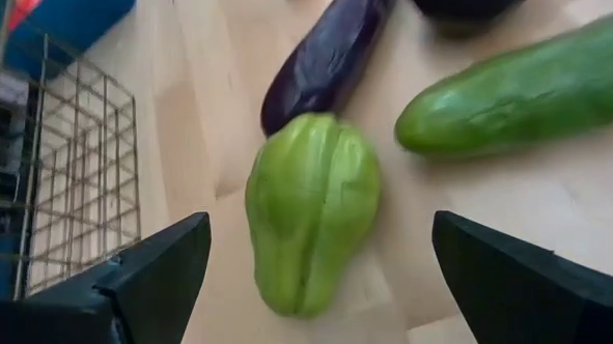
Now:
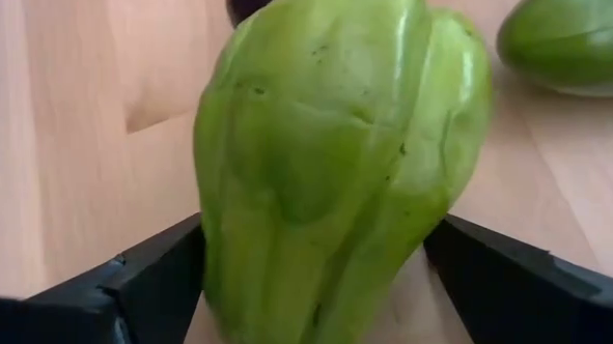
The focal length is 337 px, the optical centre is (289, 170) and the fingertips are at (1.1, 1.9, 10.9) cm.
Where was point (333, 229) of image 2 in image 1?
[297, 238]
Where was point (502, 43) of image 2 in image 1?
[397, 136]
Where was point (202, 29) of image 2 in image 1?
[251, 133]
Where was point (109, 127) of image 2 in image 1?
[206, 198]
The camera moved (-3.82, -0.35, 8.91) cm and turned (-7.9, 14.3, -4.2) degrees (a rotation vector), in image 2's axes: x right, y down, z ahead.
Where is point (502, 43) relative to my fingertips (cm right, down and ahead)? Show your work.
Same point in image 1: (397, 136)
Lens distortion: small
Corrected for the turn = (397, 136) rotated by (7.9, -14.3, 4.2) degrees = (315, 96)
Disparity in x = 315 - 502 = -187 px
Pixels from centre = 315 - 289 = 26 px
Depth = (focal length · move right - pixels from centre · move ahead) / disparity = (337 · (-3.82) - 26 · 8.91) / (-187) = (-1287.34 - 231.66) / (-187) = -1519 / (-187) = 8.1 cm
Right of the camera = (x - centre x) · depth / focal length = (502 - 289) · 8.1 / 337 = 5.1 cm
Down from the camera = (y - centre y) · depth / focal length = (43 - 170) · 8.1 / 337 = -3.1 cm
From the fingertips = (right, down, depth) - fingertips = (5.1, -3.1, 8.1) - (1.1, 1.9, 10.9) = (4.0, -5.0, -2.8) cm
Would the fingertips close on that exact spot? no
